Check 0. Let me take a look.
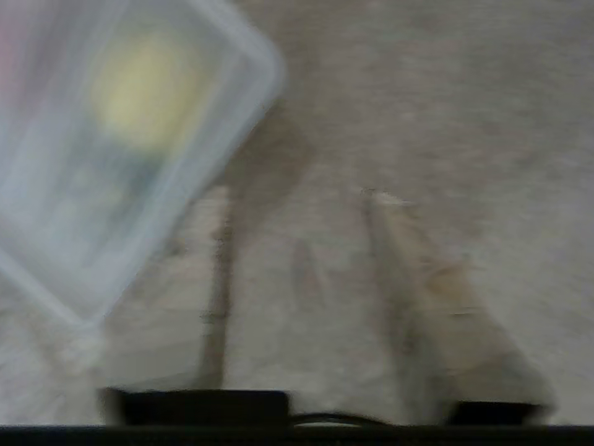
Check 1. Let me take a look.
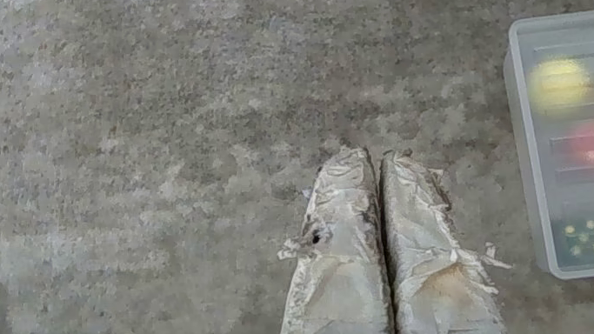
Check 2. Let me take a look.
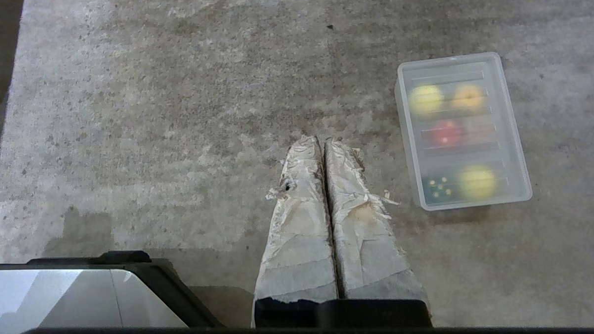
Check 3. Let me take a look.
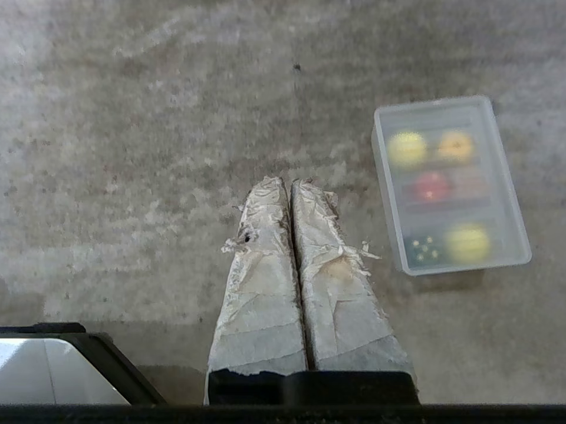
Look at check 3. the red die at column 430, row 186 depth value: 25 inches
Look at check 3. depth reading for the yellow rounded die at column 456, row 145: 25 inches
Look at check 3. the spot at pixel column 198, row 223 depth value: 26 inches
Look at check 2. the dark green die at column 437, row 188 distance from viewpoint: 23 inches
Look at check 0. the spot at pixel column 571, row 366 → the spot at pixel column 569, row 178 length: 5 inches
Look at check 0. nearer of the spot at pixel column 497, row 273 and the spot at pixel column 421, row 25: The spot at pixel column 421, row 25
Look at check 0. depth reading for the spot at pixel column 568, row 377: 12 inches
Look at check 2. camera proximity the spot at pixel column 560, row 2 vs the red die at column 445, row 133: The red die at column 445, row 133
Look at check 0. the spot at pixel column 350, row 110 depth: 10 inches
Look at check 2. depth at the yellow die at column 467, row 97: 24 inches
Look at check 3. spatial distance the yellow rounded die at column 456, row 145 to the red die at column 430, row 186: 3 inches
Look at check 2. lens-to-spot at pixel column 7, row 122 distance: 28 inches
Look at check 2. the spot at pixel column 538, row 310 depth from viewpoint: 23 inches
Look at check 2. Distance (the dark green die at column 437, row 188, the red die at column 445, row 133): 4 inches
